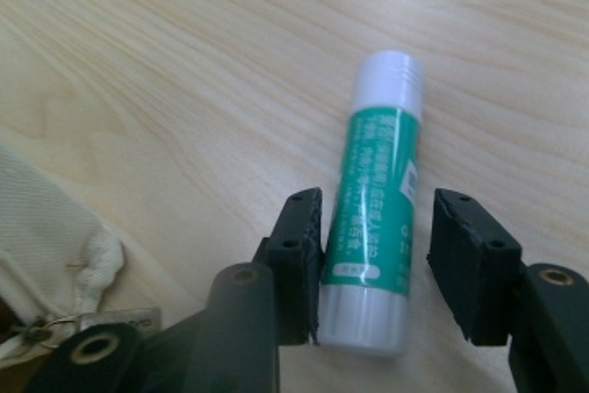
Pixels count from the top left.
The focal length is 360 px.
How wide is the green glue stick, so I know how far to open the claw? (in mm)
20 mm
